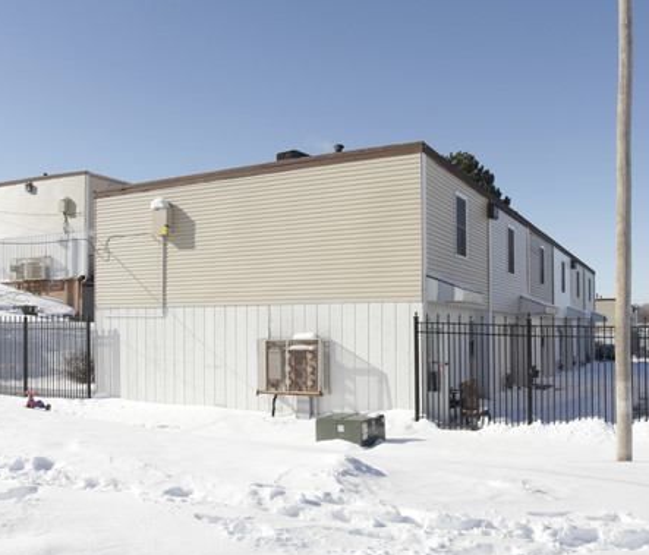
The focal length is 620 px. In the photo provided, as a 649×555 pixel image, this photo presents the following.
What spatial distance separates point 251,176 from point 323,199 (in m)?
2.10

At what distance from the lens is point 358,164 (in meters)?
13.9

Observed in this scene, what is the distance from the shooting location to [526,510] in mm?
5367

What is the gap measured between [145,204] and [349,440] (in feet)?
31.4

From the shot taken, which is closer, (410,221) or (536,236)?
(410,221)

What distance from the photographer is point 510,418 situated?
1397 cm

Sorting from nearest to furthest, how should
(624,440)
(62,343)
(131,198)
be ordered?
(624,440) < (131,198) < (62,343)

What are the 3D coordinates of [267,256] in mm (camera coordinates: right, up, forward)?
(-1359, 487, 14918)

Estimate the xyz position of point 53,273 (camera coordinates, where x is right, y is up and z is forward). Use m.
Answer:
(-13.94, 0.21, 32.53)

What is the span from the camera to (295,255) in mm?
14529

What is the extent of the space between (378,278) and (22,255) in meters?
26.7

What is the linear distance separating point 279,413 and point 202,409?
2016 millimetres

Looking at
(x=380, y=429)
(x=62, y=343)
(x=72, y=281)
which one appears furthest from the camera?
(x=72, y=281)

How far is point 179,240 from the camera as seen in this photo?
16.3m

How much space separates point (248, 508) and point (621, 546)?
2990mm

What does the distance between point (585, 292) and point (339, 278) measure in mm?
29625

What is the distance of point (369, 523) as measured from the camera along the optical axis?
4.89 meters

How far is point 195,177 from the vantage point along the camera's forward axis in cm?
1594

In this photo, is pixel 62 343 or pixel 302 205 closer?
pixel 302 205

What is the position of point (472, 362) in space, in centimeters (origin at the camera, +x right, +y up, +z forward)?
(364, -209, 1498)

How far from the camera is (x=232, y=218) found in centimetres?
1545

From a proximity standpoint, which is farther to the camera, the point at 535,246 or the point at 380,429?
the point at 535,246

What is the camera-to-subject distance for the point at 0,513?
15.0ft
